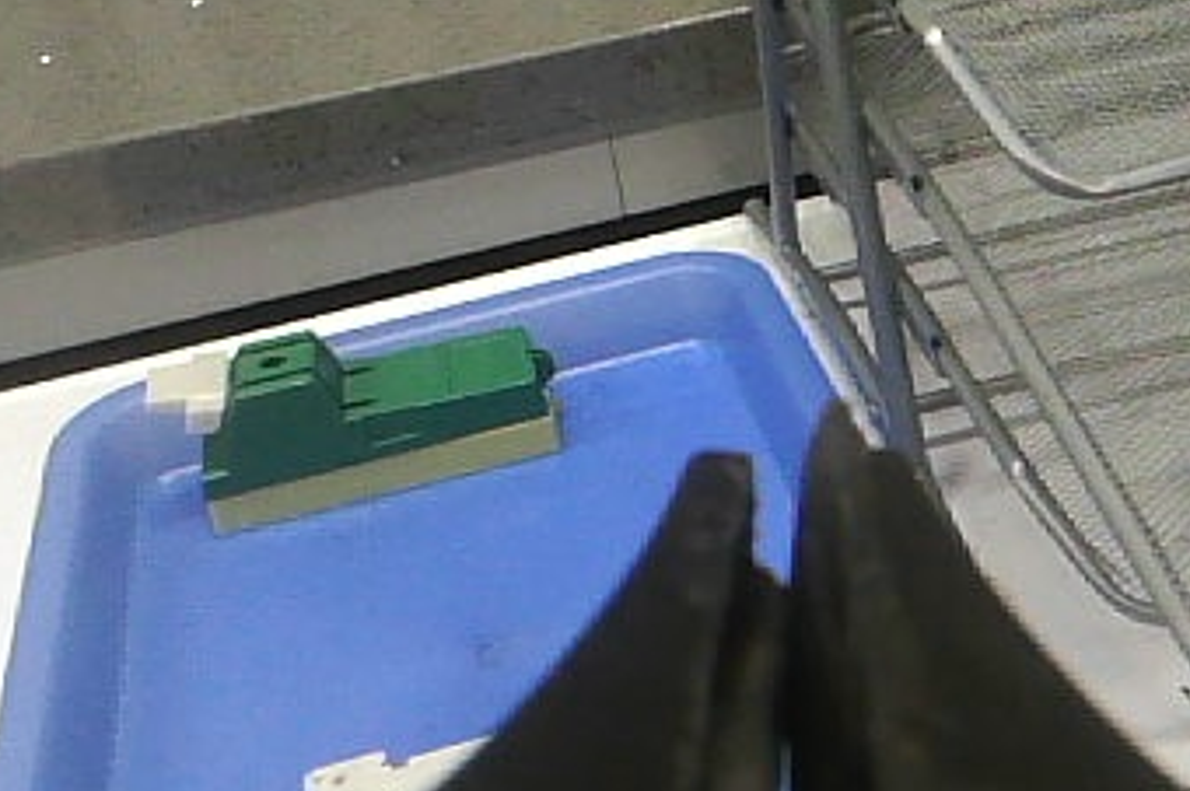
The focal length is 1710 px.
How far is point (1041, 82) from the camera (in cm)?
47.4
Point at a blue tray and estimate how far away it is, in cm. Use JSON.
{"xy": [190, 670], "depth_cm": 53.1}
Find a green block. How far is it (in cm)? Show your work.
Position in the image: (323, 432)
Edge pixels: (203, 444), (551, 367)
Span in pixels = √((551 − 203)² + (444 − 367)²) = 356 px
Physical span ≈ 11.8 cm
Depth = focal length × physical span / span in pixels = 1710 × 11.8 / 356 = 56.7 cm
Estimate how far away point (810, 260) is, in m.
0.675
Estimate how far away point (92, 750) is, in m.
0.495
